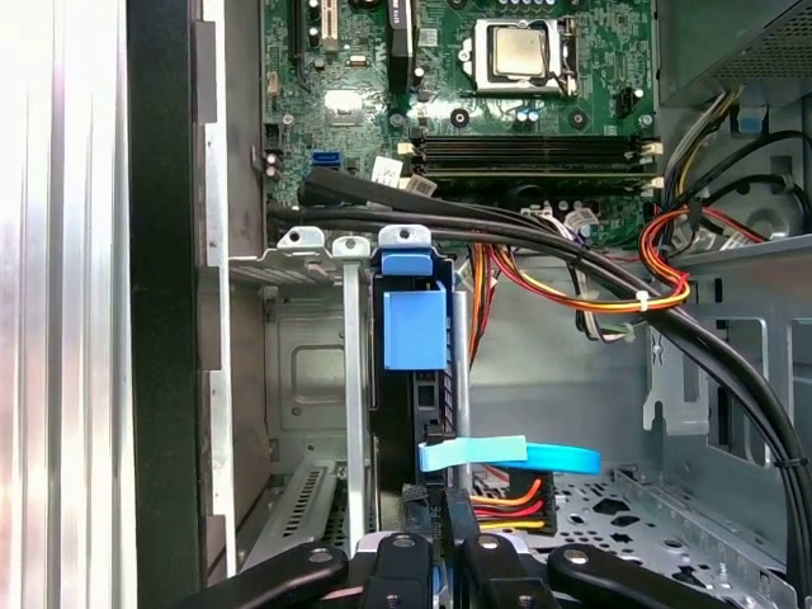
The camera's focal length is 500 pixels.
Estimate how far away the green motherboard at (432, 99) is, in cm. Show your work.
True size ≈ 24.6 cm
Endpoints: (264, 102), (653, 97)
Apparent size = √((653 − 264)² + (102 − 97)²) = 389 px
Distance from the camera = focal length × true size ÷ apparent size = 500 × 24.6 ÷ 389 = 31.6 cm
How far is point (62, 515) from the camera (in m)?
0.31
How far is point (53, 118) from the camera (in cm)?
31.5
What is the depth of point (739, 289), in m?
0.25
